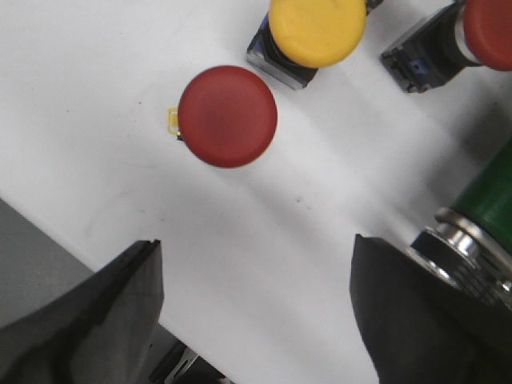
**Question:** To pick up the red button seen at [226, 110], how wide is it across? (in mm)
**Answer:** ~37 mm

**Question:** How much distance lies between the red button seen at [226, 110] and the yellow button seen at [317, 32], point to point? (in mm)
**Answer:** ~46 mm

